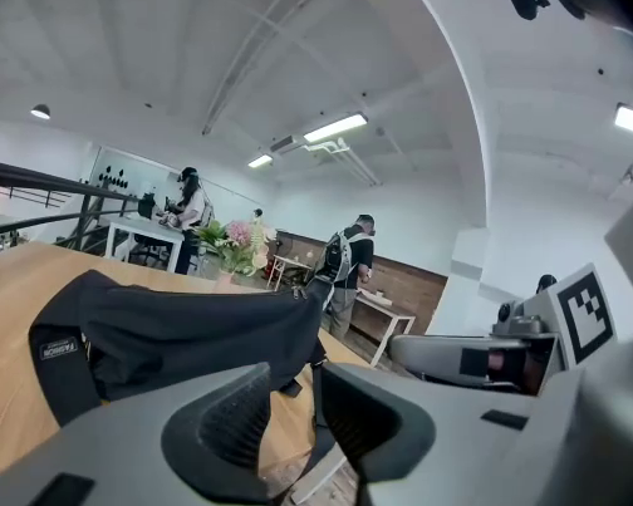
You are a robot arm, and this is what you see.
how far apart the spot at pixel (442, 271) and the spot at pixel (212, 138)
Give it in cm. roughly 649 cm
Which is farther out, the spot at pixel (456, 314) or the spot at pixel (330, 219)? the spot at pixel (330, 219)
how far apart the spot at pixel (195, 363) and the spot at pixel (371, 317)
Give it in cm. roughly 319 cm
What's the length of the vector from the spot at pixel (397, 211) to the spot at pixel (330, 219)? Give it in cm. roughly 146 cm
